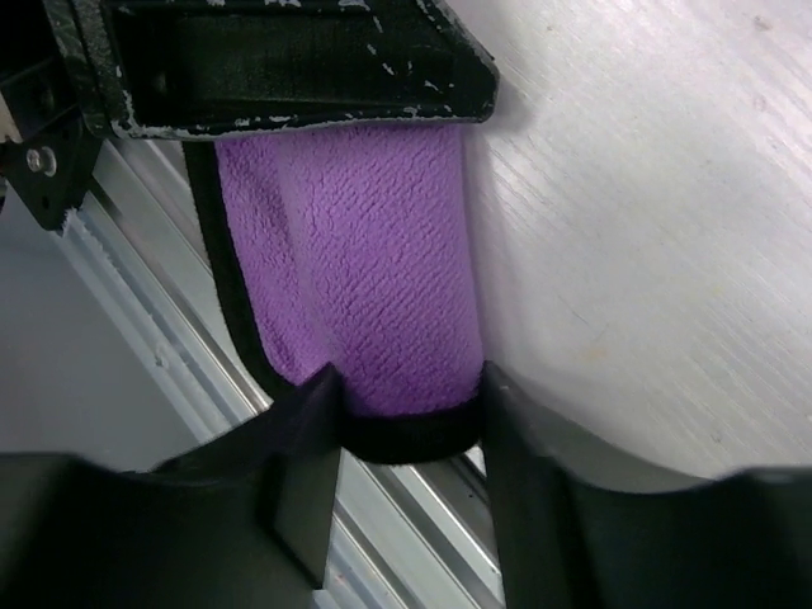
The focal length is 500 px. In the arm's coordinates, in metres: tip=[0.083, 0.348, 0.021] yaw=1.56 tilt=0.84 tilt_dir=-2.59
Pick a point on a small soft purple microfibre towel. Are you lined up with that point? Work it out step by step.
Small soft purple microfibre towel: pixel (345, 215)
Spot straight below the gripper: (411, 372)
Error right in the image ~ -0.004 m
Error up in the image ~ 0.047 m
Image right, in the arm's axes = (cos(yaw), sin(yaw)) = (cos(1.56), sin(1.56)) = (0.011, 1.000)
Image up, in the arm's axes = (-sin(yaw), cos(yaw)) = (-1.000, 0.011)
Move = error right * image right + error up * image up = -0.004 * (0.011, 1.000) + 0.047 * (-1.000, 0.011) = (-0.047, -0.003) m
Target = tip + move = (0.083, 0.348) + (-0.047, -0.003) = (0.036, 0.345) m
Length of the move = sqrt((-0.047)**2 + (-0.003)**2) = 0.047 m
Lined up (within 0.02 m)? 0.047 >= 0.02, so no
